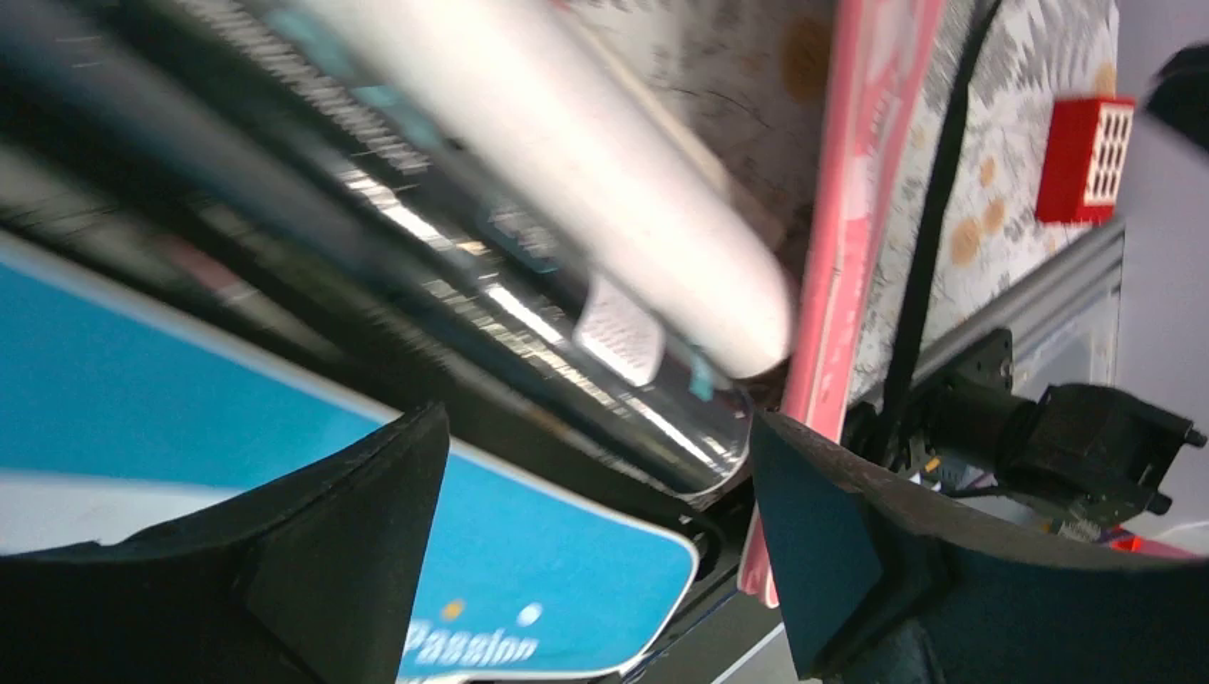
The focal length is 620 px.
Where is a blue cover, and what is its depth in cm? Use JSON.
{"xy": [157, 416], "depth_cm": 19.7}
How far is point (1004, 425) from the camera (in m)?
0.43
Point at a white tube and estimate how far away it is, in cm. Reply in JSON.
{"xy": [489, 60], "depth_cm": 20.7}
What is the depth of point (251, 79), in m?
0.17
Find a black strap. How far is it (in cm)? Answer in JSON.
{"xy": [913, 317], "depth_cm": 45.8}
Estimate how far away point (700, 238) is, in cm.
26.7
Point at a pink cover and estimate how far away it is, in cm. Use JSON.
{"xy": [883, 27], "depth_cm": 26.7}
